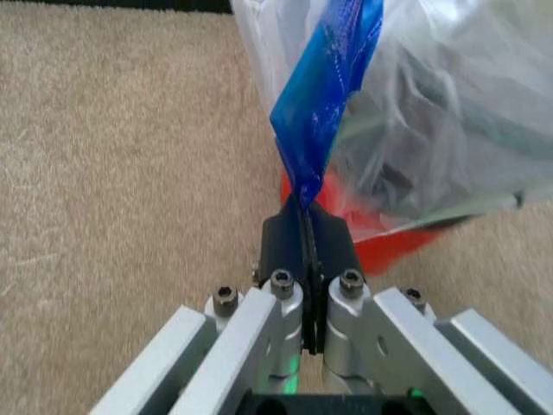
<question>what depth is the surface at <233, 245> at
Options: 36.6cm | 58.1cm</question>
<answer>36.6cm</answer>
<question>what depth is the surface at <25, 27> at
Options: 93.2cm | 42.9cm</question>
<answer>42.9cm</answer>
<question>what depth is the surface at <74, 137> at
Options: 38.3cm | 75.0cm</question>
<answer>38.3cm</answer>
